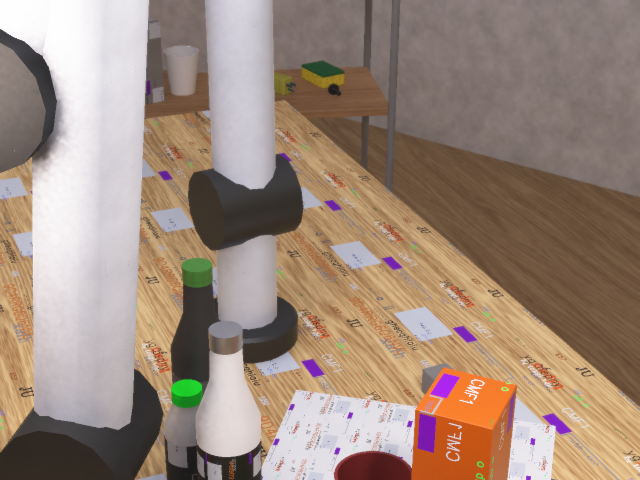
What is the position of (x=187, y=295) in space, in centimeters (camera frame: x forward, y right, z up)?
(114.9, -12.9, -5.4)

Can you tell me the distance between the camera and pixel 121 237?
0.889 meters

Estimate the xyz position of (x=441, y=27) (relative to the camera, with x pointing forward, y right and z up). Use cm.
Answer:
(364.3, 37.6, 65.8)

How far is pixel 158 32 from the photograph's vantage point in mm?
2361

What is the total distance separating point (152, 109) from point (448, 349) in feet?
3.712

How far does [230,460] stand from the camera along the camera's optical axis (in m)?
1.065

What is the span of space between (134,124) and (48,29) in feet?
0.306

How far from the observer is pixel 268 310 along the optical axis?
4.667ft

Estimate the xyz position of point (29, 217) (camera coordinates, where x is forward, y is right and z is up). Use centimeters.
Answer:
(177.3, -43.8, 3.4)

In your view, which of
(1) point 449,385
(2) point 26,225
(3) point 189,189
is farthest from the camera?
(2) point 26,225

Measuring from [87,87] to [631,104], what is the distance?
2.758 m

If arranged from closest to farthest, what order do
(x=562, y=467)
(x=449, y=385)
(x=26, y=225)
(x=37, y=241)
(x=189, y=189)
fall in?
(x=37, y=241) < (x=449, y=385) < (x=562, y=467) < (x=189, y=189) < (x=26, y=225)

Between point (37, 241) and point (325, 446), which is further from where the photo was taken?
point (325, 446)

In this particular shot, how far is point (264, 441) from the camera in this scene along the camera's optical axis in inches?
50.25

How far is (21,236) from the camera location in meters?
1.716

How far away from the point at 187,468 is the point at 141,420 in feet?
0.532

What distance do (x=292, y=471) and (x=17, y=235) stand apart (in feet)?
2.252

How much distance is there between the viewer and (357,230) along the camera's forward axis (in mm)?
1745

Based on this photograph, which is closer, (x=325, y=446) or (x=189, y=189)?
(x=325, y=446)

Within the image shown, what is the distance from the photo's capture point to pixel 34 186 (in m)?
0.882

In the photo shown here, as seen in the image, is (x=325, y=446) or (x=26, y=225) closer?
(x=325, y=446)

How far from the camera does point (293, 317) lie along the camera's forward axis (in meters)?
1.446

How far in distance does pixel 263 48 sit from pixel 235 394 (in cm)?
41.6
